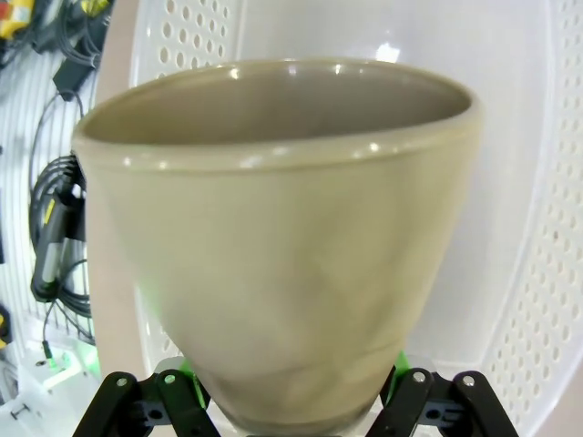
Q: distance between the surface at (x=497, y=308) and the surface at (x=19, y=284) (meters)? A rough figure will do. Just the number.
0.72
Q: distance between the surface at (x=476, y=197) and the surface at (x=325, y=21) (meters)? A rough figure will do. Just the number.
0.14
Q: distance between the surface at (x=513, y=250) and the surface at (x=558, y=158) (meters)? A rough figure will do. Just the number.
0.07
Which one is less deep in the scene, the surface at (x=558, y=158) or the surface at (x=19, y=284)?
surface at (x=558, y=158)
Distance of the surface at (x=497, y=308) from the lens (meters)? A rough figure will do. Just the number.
0.18
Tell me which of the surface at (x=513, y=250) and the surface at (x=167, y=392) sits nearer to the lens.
surface at (x=167, y=392)
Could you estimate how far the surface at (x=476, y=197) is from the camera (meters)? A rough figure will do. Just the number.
0.18
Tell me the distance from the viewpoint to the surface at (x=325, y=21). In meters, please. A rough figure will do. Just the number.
0.18
